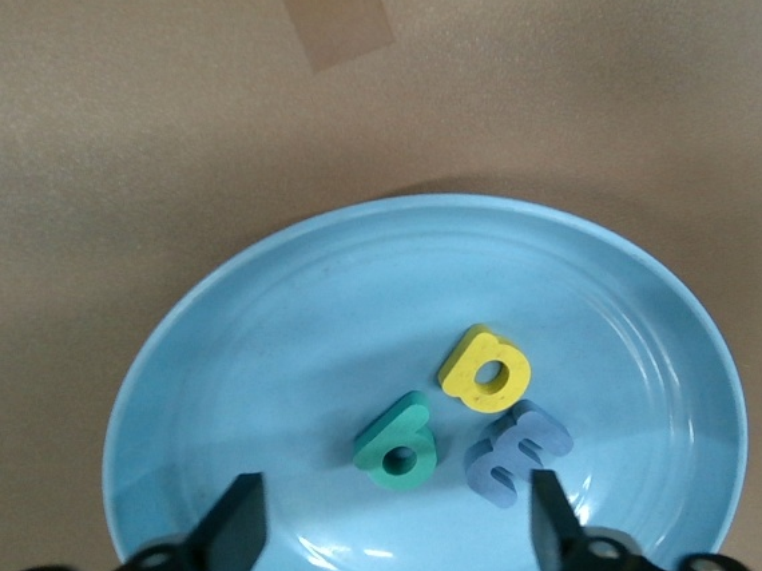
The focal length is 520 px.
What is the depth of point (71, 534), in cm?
18.0
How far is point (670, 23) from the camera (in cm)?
14.2
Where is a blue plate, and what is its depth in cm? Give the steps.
Location: (266, 355)
Edges: (115, 401), (743, 401)
Apparent size = 743 − 115 = 628 px
Actual size ≈ 18.0 cm
Distance from the camera = focal length × actual size / apparent size = 520 × 18.0 / 628 = 14.9 cm
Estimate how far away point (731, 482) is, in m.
0.167
